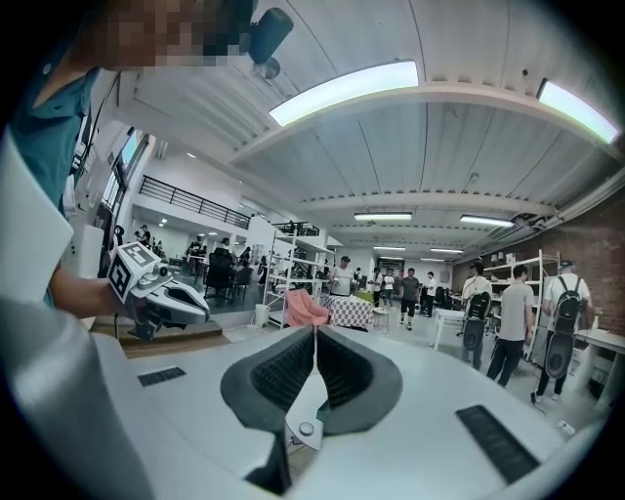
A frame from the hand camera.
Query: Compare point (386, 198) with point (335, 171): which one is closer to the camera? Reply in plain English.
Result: Looking at point (386, 198) and point (335, 171), what sits nearer the lens is point (335, 171).
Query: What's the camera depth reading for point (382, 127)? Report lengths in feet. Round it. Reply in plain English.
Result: The camera sees point (382, 127) at a depth of 5 feet.
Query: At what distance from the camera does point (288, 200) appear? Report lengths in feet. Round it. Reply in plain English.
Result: From the look of it, point (288, 200) is 12 feet from the camera.
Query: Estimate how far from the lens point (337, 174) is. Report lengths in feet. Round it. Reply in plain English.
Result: The camera sees point (337, 174) at a depth of 8 feet.
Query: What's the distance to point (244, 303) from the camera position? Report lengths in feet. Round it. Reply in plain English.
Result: Point (244, 303) lies at roughly 10 feet from the camera.
